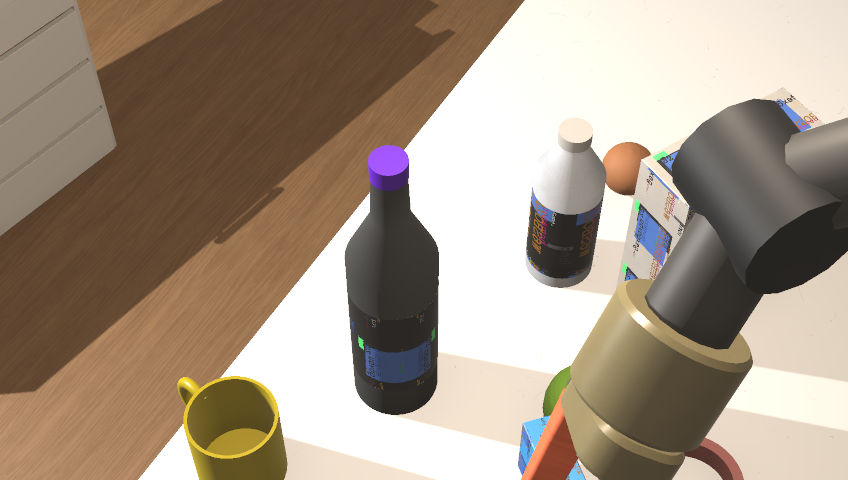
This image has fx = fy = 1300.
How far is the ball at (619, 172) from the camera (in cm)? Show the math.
Physical size ≈ 5.2 cm
Opposite edges: (613, 190), (632, 142)
Apparent size = √((632 - 613)² + (190 - 142)²) = 52 px
Depth = focal length × physical size / apparent size = 1300 × 5.2 / 52 = 130.0 cm
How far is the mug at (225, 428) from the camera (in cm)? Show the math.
Physical size ≈ 8.3 cm
Opposite edges: (184, 429), (281, 427)
Apparent size = √((281 - 184)² + (429 - 427)²) = 97 px
Depth = focal length × physical size / apparent size = 1300 × 8.3 / 97 = 111.2 cm
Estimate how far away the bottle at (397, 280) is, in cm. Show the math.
Physical size ≈ 7.4 cm
Opposite edges: (346, 280), (438, 280)
Apparent size = 438 - 346 = 92 px
Depth = focal length × physical size / apparent size = 1300 × 7.4 / 92 = 104.6 cm
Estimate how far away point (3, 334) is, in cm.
226.3
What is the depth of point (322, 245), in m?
2.38
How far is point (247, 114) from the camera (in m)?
2.59
